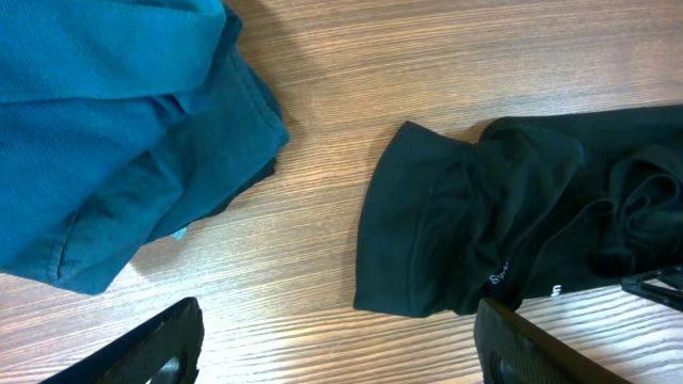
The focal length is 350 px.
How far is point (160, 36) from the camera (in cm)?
18.6
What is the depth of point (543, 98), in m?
0.357
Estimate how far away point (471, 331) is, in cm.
36.0
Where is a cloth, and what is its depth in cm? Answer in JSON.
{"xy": [531, 213], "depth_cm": 31.6}
